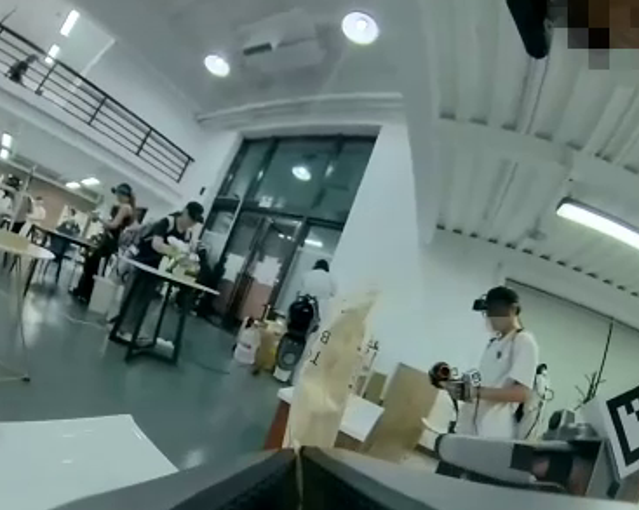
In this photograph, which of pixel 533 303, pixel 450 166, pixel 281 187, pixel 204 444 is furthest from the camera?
pixel 281 187

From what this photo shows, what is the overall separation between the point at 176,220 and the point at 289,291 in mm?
2852

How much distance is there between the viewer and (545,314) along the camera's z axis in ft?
10.252

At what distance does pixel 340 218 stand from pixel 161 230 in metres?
3.412

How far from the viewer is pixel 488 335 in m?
3.125

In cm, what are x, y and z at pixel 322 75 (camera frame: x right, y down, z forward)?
(11.3, -372.1, 519.2)

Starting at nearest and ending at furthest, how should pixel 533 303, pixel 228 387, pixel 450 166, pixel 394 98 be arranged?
pixel 228 387
pixel 450 166
pixel 533 303
pixel 394 98

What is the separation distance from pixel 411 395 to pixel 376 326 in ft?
3.557

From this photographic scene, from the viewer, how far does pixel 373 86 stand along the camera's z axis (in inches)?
196.68

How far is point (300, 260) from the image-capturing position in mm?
5069

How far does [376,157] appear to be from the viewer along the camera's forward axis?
487.4 cm

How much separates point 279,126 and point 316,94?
1.184 m

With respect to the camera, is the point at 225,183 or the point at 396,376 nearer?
the point at 396,376

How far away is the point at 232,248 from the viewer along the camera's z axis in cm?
584.6

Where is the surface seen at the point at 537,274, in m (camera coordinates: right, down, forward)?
(3.078, 0.123, 3.220)

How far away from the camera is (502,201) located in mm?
2709

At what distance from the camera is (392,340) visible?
11.491 ft

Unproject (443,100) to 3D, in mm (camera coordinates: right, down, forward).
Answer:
(970, -1261, 1963)

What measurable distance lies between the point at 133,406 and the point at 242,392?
112.6 centimetres

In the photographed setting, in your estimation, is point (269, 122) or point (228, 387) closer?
point (228, 387)

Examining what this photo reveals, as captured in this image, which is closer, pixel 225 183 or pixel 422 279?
pixel 422 279

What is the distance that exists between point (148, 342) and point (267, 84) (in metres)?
6.006

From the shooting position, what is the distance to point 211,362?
2620 millimetres
